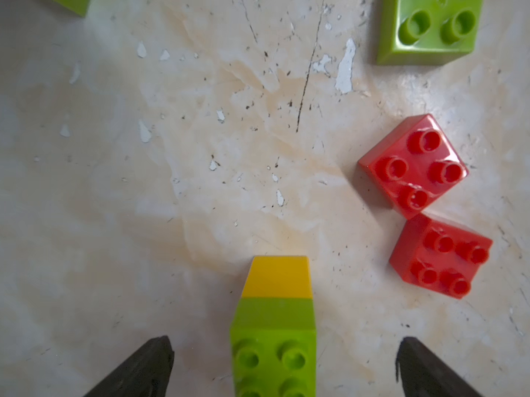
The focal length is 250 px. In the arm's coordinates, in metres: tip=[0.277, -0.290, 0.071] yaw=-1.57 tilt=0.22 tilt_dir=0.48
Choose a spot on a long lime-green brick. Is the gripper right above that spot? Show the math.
Long lime-green brick: at (272, 331)
Spot straight below the gripper: (279, 352)
Gap right in the image ~ -0.002 m
Gap up in the image ~ 0.013 m
Image right, in the arm's axes = (cos(yaw), sin(yaw)) = (cos(-1.57), sin(-1.57)) = (0.001, -1.000)
Image up, in the arm's axes = (-sin(yaw), cos(yaw)) = (1.000, 0.001)
Move = gap right * image right + gap up * image up = -0.002 * (0.001, -1.000) + 0.013 * (1.000, 0.001) = (0.013, 0.002) m
Target = tip + move = (0.277, -0.290) + (0.013, 0.002) = (0.290, -0.288) m
Distance to move = sqrt(0.013**2 + 0.002**2) = 0.013 m
Lined up (within 0.02 m)? 0.013 < 0.02, so yes
